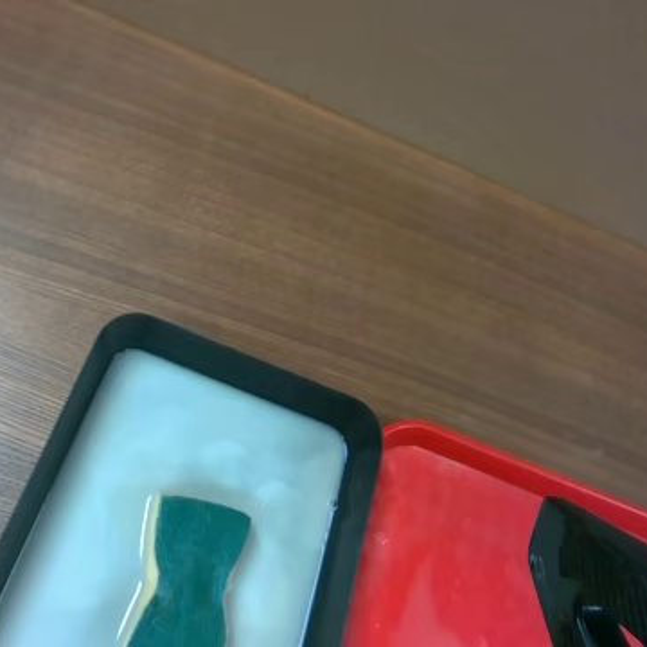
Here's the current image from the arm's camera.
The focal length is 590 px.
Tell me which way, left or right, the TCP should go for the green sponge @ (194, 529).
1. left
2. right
1. left
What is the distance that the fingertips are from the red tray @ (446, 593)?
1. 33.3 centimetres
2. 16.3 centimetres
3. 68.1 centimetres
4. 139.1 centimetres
1. 33.3 centimetres
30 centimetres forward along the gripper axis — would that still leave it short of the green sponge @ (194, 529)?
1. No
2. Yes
1. No
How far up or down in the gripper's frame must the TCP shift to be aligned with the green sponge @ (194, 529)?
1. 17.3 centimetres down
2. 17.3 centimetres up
1. 17.3 centimetres down
